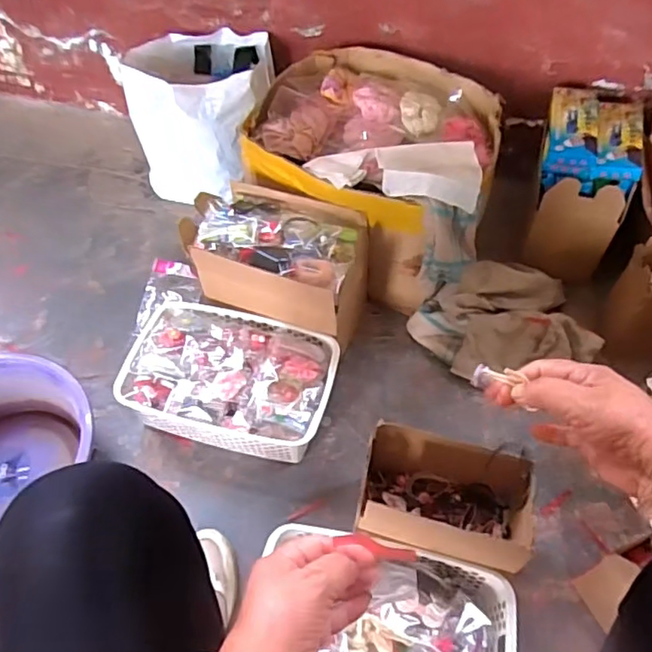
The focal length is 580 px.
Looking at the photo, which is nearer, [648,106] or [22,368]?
[22,368]

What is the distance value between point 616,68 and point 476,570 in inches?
34.03

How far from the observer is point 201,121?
3.335 ft

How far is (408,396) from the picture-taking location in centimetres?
97.3

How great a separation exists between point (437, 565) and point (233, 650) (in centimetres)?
44.6

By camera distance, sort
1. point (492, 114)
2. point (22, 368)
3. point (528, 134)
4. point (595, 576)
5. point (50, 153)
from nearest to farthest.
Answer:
1. point (595, 576)
2. point (22, 368)
3. point (492, 114)
4. point (528, 134)
5. point (50, 153)

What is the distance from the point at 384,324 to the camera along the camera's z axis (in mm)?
1011

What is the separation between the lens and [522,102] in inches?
43.53

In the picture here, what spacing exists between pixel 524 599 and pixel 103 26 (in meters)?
1.262

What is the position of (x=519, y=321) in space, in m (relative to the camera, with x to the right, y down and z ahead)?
(0.314, -0.008, 0.942)

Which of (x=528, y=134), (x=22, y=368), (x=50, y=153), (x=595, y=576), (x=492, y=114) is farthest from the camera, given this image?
(x=50, y=153)

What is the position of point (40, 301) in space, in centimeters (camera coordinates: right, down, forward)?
(-51.2, -4.4, 104.1)

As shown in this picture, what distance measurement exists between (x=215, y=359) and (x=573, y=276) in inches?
25.82

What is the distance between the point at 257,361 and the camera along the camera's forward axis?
2.816 feet

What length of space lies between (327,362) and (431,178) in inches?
12.02

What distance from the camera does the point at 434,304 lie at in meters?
0.988

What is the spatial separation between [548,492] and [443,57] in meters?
0.767

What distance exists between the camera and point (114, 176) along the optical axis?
1.223m

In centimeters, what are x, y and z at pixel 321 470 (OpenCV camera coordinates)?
(-0.6, 21.8, 87.5)

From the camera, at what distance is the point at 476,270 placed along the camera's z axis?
3.199 ft

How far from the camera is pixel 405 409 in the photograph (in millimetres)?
956

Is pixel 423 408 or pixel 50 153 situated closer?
pixel 423 408

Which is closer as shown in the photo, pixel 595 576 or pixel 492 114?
pixel 595 576
